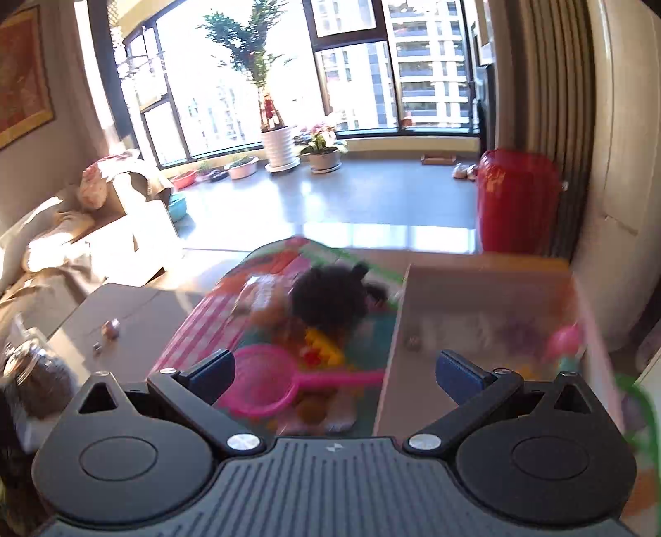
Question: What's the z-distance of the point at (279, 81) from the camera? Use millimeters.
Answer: 2789 millimeters.

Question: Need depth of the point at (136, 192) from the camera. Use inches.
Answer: 54.8 inches.

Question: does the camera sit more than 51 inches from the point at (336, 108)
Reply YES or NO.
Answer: YES.

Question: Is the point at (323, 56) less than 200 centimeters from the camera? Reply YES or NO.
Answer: NO.

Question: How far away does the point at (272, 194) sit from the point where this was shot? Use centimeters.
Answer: 251.4 centimeters.

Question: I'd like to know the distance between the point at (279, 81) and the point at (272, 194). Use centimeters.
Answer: 145.3 centimeters.

